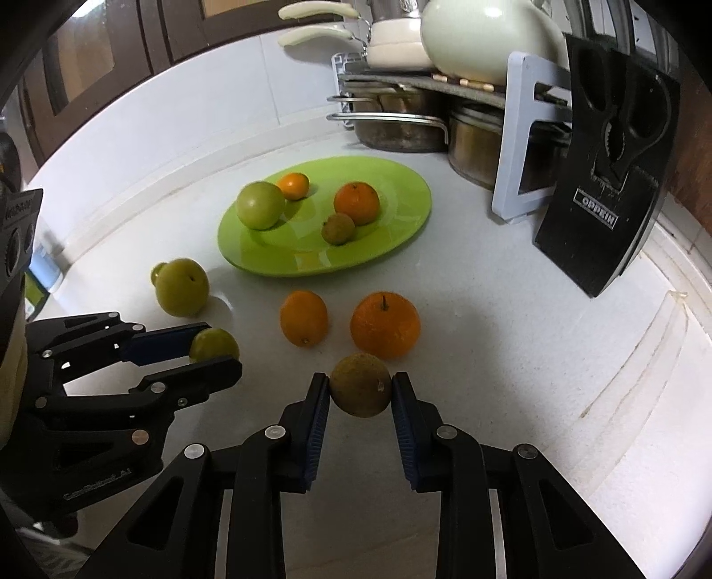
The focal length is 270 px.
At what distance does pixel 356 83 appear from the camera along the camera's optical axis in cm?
30.1

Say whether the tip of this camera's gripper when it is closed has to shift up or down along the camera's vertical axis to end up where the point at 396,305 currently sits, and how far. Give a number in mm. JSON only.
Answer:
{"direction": "up", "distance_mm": 37}

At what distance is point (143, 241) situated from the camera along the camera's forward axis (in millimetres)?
320

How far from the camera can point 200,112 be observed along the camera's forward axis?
13.59 inches

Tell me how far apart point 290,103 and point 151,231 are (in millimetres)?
343

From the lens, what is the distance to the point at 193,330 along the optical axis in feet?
0.454

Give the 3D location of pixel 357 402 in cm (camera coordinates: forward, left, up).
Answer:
(10.8, 0.1, -3.9)

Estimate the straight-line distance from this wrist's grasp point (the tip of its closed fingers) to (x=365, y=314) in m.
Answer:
0.040

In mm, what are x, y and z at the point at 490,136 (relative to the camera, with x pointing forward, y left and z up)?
(233, -143, 185)

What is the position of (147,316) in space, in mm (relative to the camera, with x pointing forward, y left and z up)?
(218, 215, -11)

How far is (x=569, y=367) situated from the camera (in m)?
0.146

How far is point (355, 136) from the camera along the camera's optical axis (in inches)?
17.58

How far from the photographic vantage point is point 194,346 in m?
0.130

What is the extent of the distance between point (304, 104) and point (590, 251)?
525 mm

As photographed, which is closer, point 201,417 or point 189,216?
point 201,417

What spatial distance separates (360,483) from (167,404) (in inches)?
4.05

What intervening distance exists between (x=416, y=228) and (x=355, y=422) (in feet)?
0.507

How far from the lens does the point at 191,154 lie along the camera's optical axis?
39.5 cm

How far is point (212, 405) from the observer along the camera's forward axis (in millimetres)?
158

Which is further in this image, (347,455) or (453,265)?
(453,265)

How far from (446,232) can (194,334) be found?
0.724 ft

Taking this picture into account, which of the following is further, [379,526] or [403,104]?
[403,104]

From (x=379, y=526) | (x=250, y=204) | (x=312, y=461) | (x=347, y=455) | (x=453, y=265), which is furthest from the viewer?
(x=250, y=204)

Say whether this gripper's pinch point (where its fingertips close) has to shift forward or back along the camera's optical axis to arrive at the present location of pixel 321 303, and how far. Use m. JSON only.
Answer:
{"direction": "forward", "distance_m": 0.045}

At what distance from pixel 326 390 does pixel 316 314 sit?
0.064 m

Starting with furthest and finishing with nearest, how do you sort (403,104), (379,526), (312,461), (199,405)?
(403,104)
(199,405)
(379,526)
(312,461)

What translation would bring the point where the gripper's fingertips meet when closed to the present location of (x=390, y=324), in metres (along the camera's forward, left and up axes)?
(0.017, -0.015, 0.027)
